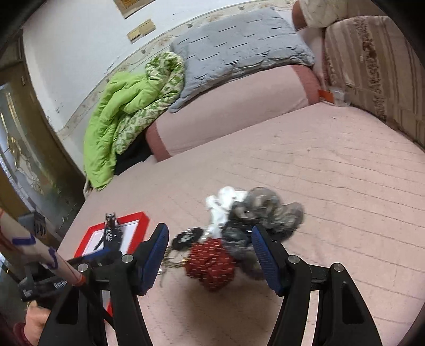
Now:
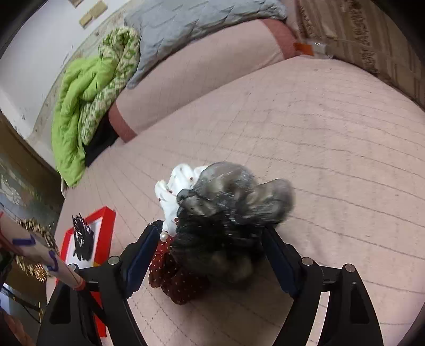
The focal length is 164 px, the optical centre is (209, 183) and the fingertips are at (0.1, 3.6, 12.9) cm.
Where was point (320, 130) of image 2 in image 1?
[330, 172]
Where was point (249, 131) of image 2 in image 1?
[275, 169]
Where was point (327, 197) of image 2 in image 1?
[329, 220]
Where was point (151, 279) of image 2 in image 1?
[190, 270]
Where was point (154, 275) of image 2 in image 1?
[194, 265]
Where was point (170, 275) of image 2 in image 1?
[209, 266]
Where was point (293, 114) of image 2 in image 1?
[311, 158]
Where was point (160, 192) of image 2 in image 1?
[211, 203]
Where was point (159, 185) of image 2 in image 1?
[210, 198]
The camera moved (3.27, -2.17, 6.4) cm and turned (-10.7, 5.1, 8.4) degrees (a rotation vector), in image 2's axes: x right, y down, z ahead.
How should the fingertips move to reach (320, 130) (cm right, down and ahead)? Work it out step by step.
Match in image 1: (330, 172)
Lens distortion: too large to triangulate
Depth by eye ≈ 18.4 cm
Right of the camera ≈ 15.7 cm
Down from the camera ≈ -7.6 cm
From the fingertips = (right, down, depth) - fingertips = (15.7, -7.6, 18.4) - (0.1, 3.6, 12.9) = (15.6, -11.2, 5.5) cm
Would the fingertips close on that exact spot? no
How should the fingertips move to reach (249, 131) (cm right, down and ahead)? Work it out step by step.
Match in image 1: (275, 169)
Lens distortion: small
With the camera's turn undone = (275, 169) rotated by (10.7, -5.1, -8.4) degrees = (256, 130)
Disparity in x = 256 - 249 = 7 px, too small to triangulate
Depth by eye ≈ 25.4 cm
Right of the camera ≈ 6.6 cm
Down from the camera ≈ -8.6 cm
From the fingertips = (right, down, depth) - fingertips = (6.6, -8.6, 25.4) - (0.1, 3.6, 12.9) = (6.5, -12.2, 12.5) cm
Would the fingertips close on that exact spot? no
